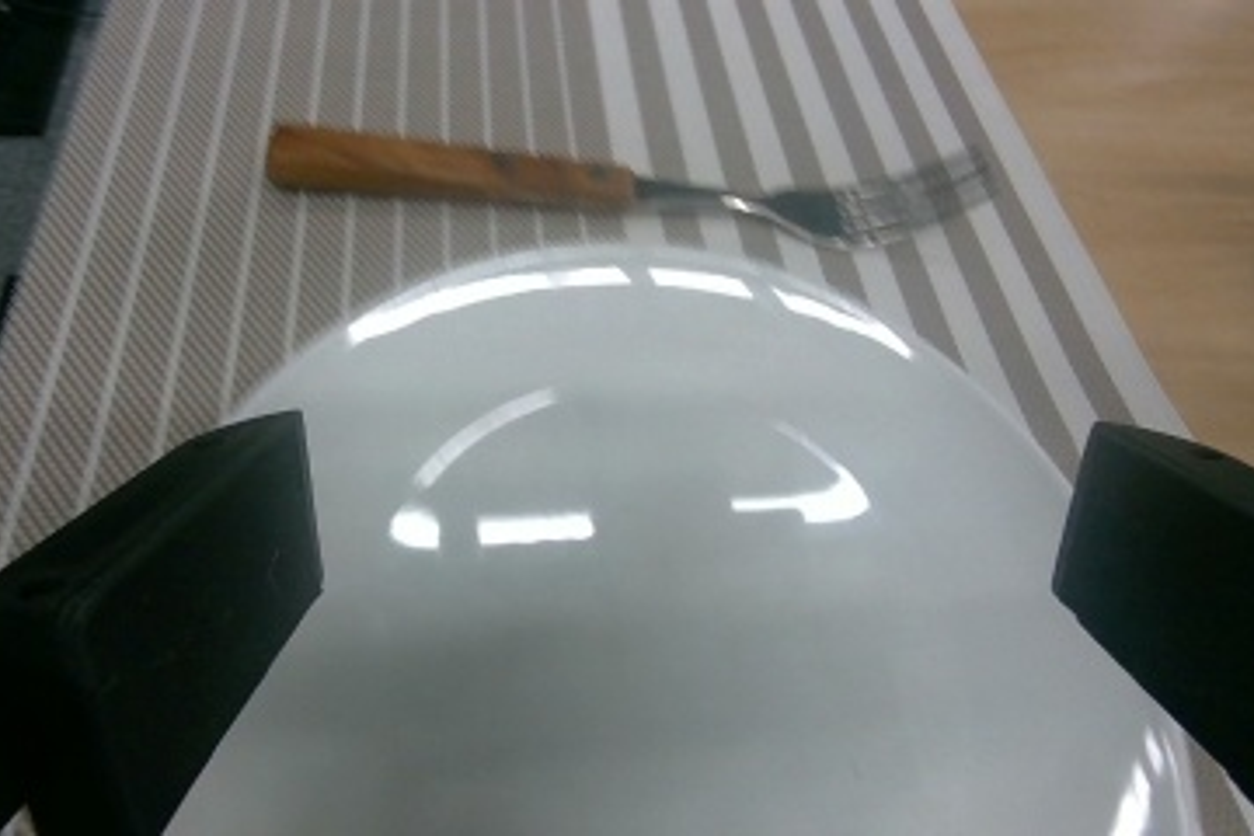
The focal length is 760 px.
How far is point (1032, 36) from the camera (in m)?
0.30
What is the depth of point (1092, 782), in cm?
14.8
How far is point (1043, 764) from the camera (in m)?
0.15
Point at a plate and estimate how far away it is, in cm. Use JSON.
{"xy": [691, 618], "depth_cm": 16.2}
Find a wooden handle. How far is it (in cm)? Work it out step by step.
Pixel: (343, 161)
Edge pixels: (268, 153), (632, 190)
Span in pixels = √((632 − 268)² + (190 − 153)²) = 366 px
Real span ≈ 9.8 cm
Depth = focal length × real span / span in pixels = 760 × 9.8 / 366 = 20.3 cm
